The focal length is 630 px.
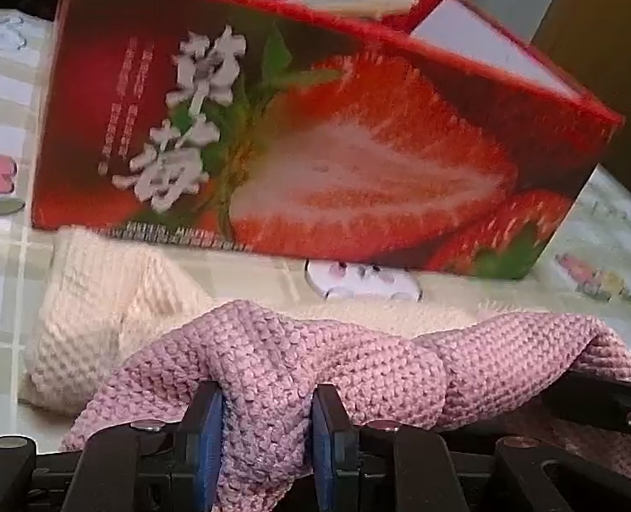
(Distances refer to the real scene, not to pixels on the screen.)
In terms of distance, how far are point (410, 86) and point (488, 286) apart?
15.9cm

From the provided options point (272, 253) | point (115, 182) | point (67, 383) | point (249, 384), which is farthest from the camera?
point (272, 253)

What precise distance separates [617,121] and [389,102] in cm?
15.4

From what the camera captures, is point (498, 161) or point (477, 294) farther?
point (477, 294)

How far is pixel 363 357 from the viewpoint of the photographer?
167 millimetres

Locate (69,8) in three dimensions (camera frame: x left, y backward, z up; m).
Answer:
(0.092, -0.213, 0.094)

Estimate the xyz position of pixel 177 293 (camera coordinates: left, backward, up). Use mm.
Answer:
(53, -241, -15)

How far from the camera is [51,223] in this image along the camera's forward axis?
273mm

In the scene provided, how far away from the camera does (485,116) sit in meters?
0.305

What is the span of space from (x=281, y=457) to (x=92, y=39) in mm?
174

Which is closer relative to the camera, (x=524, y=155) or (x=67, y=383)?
(x=67, y=383)

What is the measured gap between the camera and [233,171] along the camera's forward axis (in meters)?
0.284

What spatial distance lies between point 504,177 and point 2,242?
26.0 centimetres

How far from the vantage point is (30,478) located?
8.7 centimetres

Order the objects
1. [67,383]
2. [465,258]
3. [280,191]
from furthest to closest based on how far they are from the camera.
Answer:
[465,258] → [280,191] → [67,383]

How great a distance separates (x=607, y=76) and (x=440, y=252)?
62.0cm

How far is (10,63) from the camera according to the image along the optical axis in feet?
1.270

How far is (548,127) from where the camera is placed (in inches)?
12.70

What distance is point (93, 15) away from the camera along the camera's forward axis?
218 millimetres

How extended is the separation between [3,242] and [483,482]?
0.238 meters

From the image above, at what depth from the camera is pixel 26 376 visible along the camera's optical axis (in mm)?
207

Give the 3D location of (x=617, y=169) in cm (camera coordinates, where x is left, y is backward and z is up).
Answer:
(-47.1, -89.9, 13.2)

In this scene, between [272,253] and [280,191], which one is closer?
[280,191]
